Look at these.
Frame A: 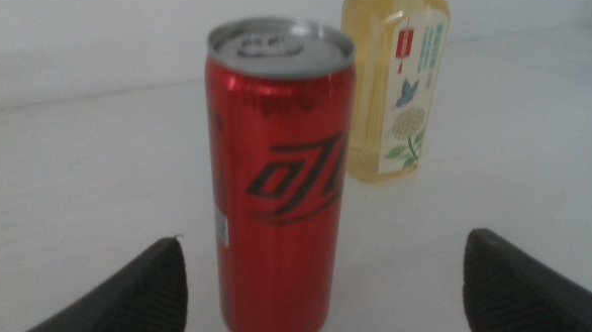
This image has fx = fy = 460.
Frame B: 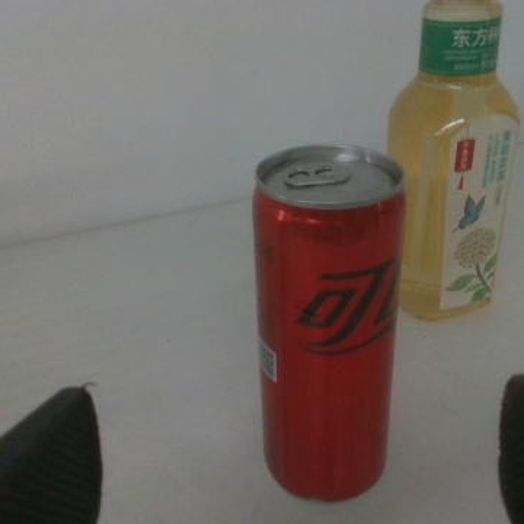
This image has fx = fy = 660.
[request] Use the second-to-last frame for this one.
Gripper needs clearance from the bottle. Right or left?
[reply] left
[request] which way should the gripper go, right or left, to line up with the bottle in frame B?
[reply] right
